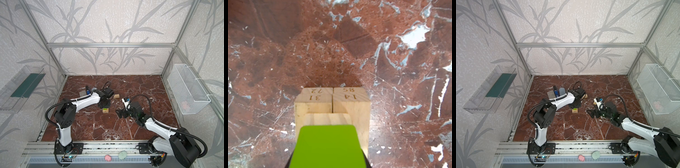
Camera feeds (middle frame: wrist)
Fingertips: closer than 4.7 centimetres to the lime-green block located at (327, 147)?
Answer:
Yes
